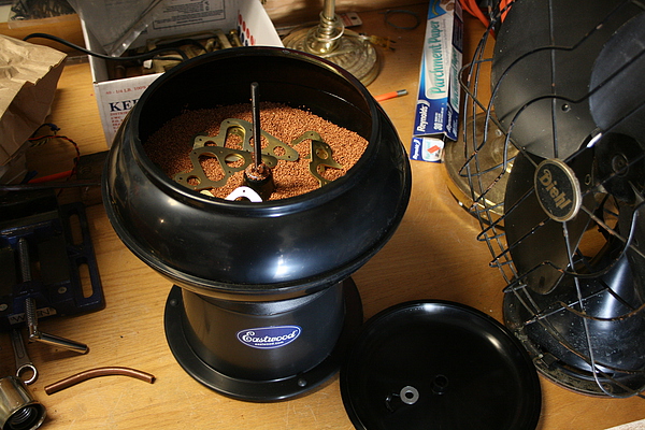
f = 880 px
- longer object the copper tubing bend vs the eastwood logo sticker: copper tubing bend
- real distance the black plastic rim at (260,386) to the copper tubing bend at (97,374) (centimeters): 18
- the black plastic rim at (260,386) measured width (centimeters): 19
